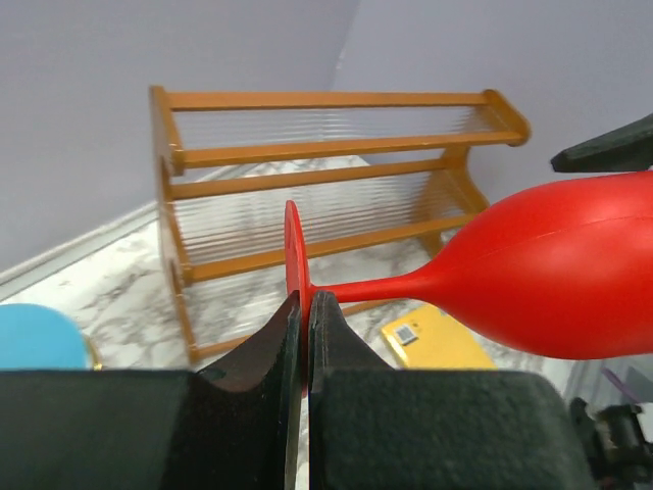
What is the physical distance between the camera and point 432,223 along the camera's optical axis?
2.022ft

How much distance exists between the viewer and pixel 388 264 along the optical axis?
29.44 inches

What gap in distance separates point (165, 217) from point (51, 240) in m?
0.239

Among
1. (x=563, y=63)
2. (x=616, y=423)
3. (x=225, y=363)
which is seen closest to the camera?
(x=225, y=363)

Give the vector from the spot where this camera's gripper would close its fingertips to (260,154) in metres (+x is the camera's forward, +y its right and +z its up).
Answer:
(0.244, -0.061, 0.113)

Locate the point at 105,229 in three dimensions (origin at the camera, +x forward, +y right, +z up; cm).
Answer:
(63.0, -35.6, 3.4)

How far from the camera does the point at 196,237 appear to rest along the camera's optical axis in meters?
0.658

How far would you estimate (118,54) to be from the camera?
1.548 ft

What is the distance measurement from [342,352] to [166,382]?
5.8 centimetres

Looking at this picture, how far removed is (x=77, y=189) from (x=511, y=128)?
62.9 cm

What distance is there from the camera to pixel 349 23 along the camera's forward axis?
2.616 feet

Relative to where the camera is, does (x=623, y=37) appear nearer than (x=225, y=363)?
No

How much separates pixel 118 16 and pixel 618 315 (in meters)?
0.535

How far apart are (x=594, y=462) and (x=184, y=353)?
0.605 metres

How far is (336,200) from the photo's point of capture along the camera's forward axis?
768 millimetres

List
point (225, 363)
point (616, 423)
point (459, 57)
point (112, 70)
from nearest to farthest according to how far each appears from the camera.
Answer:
point (225, 363), point (112, 70), point (616, 423), point (459, 57)

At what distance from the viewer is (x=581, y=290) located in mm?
140

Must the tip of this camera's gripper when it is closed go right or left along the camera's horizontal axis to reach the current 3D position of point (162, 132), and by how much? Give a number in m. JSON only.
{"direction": "left", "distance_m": 0.150}

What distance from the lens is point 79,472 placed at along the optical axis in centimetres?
2.8

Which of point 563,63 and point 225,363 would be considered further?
point 563,63

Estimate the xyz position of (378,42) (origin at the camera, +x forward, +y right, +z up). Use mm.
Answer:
(797, 96, 417)

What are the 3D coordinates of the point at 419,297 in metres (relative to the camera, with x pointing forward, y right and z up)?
(0.160, 0.036, -0.019)

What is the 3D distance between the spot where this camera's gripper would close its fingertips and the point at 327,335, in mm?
52

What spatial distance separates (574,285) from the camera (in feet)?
0.458

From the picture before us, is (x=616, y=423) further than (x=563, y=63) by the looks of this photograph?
No

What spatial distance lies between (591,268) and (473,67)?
67.9 cm

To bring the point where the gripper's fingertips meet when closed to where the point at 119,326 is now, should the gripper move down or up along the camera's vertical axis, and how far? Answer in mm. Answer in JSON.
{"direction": "down", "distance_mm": 85}
